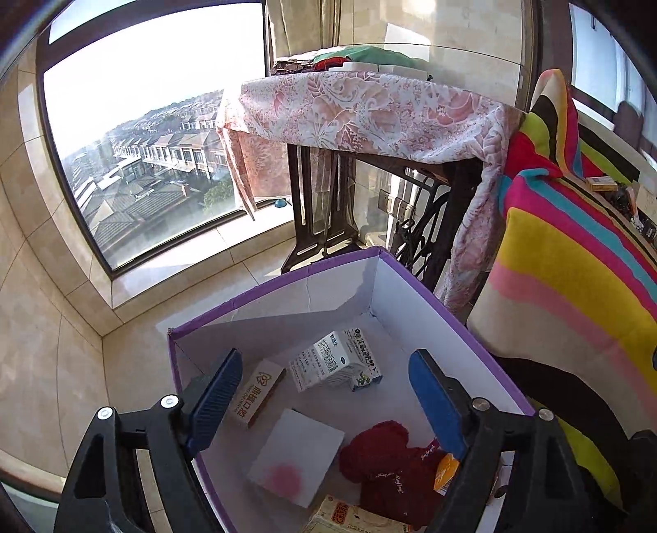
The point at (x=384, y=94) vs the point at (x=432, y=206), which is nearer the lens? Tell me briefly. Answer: Closer: the point at (x=384, y=94)
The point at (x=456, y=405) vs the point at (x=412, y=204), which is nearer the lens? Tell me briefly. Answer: Closer: the point at (x=456, y=405)
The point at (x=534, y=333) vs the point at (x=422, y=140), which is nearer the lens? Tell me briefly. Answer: Closer: the point at (x=534, y=333)
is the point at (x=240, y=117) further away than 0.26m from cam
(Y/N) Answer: Y
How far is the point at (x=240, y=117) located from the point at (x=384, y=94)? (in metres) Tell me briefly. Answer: Just about 0.483m.
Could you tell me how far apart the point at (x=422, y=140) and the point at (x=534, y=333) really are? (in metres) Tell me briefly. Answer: About 0.232m, straight-line.
